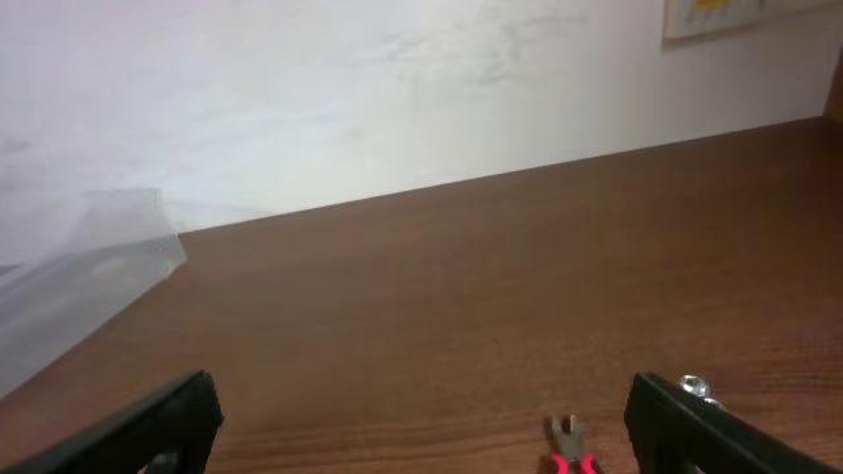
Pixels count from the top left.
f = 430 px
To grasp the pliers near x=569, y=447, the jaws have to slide right.
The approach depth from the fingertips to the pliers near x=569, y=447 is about 10 centimeters.
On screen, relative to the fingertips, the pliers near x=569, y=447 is lower.
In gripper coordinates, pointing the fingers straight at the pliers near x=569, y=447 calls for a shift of 9 centimeters to the right and 15 centimeters down.
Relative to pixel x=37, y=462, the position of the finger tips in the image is higher.
